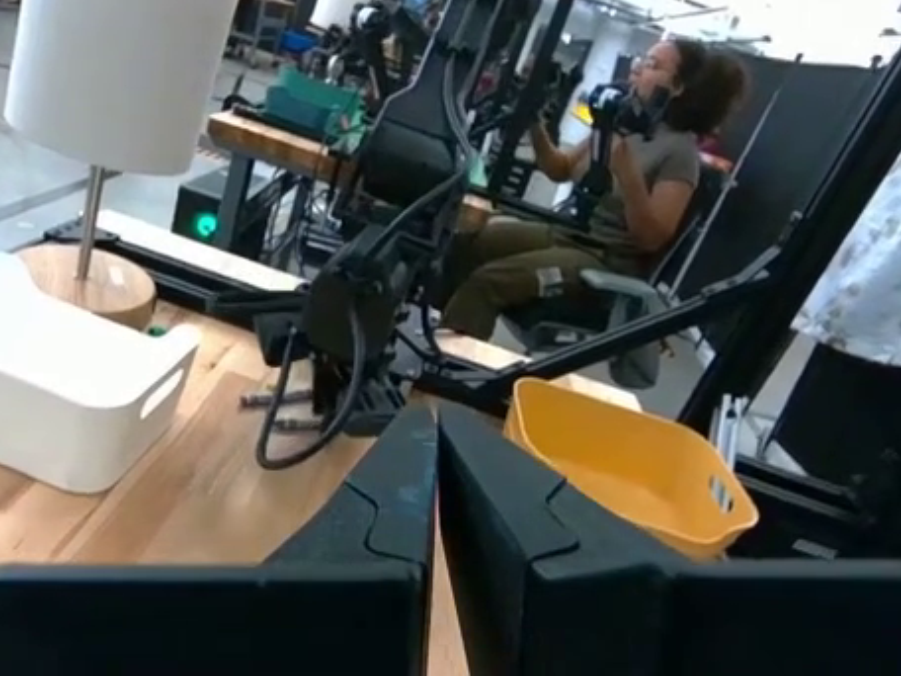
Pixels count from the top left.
[request] how much further forward from the jaw tips to the white bin at (12, 376)
[m]
[reply] 0.264 meters.
[request] Is the tool tip left of the white bin at (12, 376)? Reply YES or NO.
[reply] NO.
